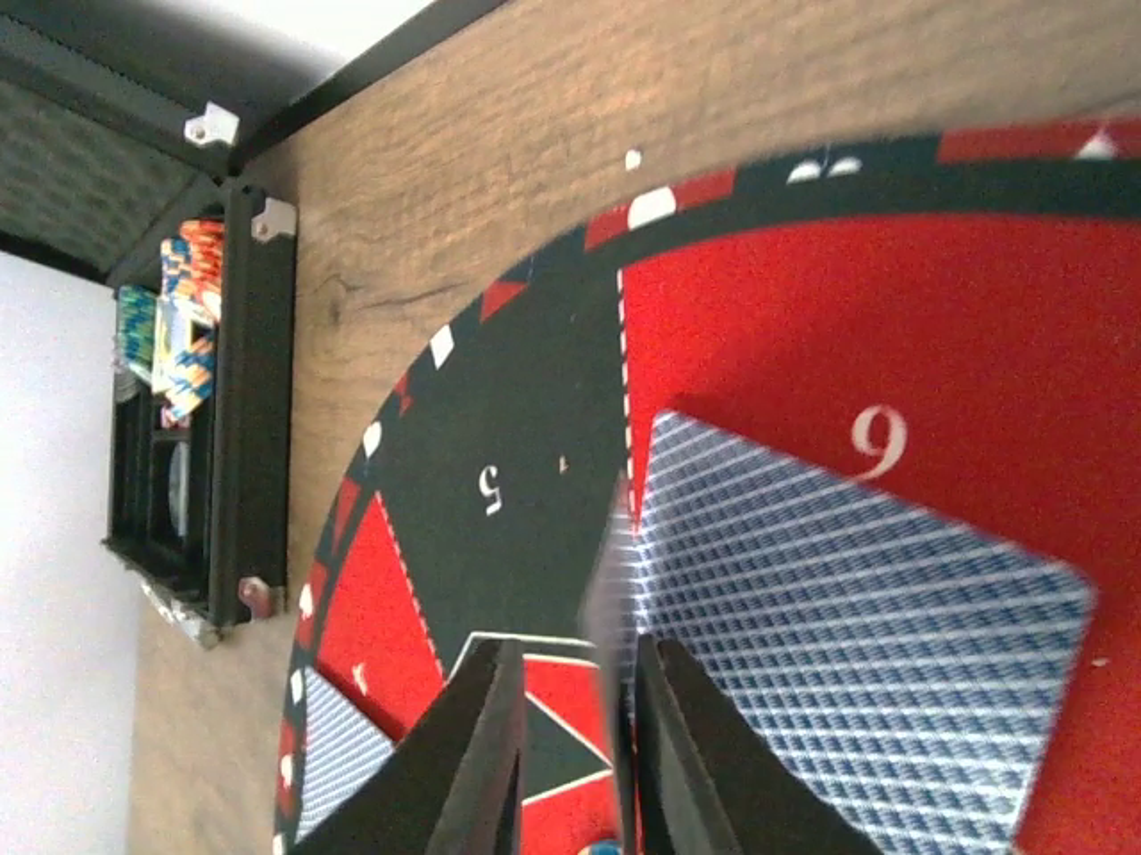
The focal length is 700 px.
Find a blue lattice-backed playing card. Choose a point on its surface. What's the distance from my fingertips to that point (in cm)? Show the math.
Where the fingertips would meet: at (578, 678), depth ≈ 9.5 cm
Blue lattice-backed playing card: at (894, 642), depth ≈ 11.3 cm
Ahead = object depth - fingertip depth = 11.3 - 9.5 = 1.8 cm
Right of the fingertips ≈ 5.2 cm
Down from the fingertips ≈ 0.1 cm
Total distance = √(ahead² + right² + down²) = √(1.8² + 5.2² + 0.1²) = 5.5 cm
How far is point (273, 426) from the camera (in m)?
0.33
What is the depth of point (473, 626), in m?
0.21
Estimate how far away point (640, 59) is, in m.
0.17
